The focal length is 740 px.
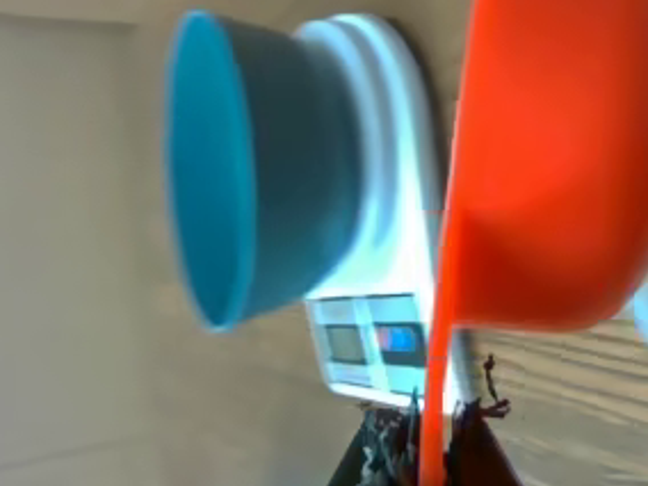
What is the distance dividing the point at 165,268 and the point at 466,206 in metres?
0.950

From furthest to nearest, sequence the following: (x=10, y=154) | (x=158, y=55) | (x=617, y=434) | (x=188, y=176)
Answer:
(x=10, y=154)
(x=158, y=55)
(x=188, y=176)
(x=617, y=434)

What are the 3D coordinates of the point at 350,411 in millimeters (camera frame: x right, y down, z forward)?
(20, 112, 512)

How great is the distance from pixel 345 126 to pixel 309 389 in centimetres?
27.3

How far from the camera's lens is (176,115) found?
1.527 feet

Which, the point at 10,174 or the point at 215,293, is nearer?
the point at 215,293

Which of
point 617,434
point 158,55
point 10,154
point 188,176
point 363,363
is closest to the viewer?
point 617,434

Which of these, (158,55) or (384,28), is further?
(158,55)

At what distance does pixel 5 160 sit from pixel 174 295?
32.4cm

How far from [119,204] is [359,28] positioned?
2.733 ft

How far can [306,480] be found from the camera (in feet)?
1.961

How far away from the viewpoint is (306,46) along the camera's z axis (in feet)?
1.267

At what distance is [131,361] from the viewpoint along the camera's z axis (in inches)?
46.55

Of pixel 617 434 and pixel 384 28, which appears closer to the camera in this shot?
pixel 617 434

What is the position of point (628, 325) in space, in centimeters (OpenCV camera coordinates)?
(11.4, 3.1, 26.8)

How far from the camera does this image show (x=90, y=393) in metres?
1.165

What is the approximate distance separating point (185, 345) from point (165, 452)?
0.799ft

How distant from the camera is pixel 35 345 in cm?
113.3

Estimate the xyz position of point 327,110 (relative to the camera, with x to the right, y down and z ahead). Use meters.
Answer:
(0.003, -0.064, 0.356)

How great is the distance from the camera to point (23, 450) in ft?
3.725

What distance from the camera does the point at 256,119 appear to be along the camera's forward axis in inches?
12.95

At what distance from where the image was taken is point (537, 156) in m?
0.090
